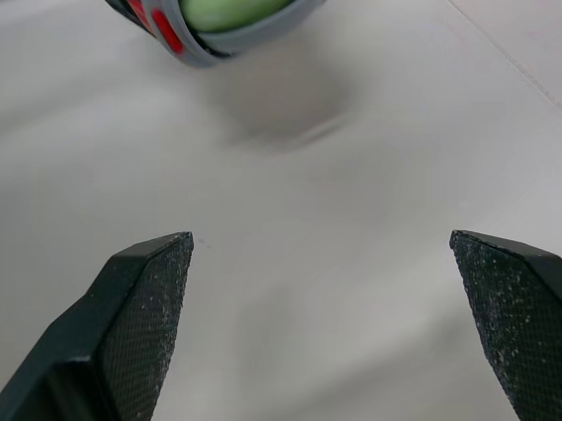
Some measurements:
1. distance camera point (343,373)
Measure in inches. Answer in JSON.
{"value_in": 5.3}
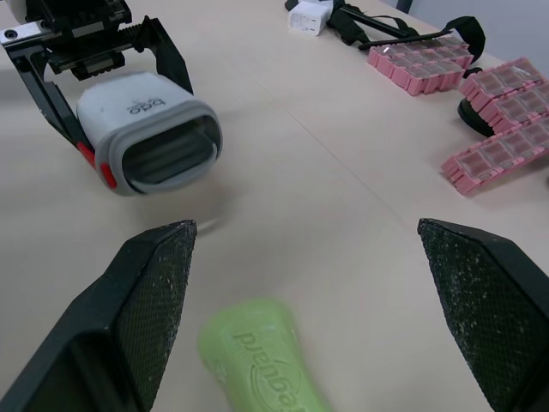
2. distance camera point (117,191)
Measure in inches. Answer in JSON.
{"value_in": 6.8}
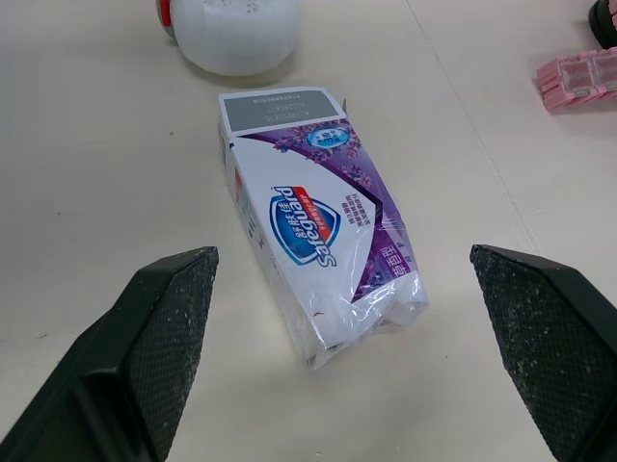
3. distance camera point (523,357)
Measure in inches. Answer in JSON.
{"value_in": 3.1}
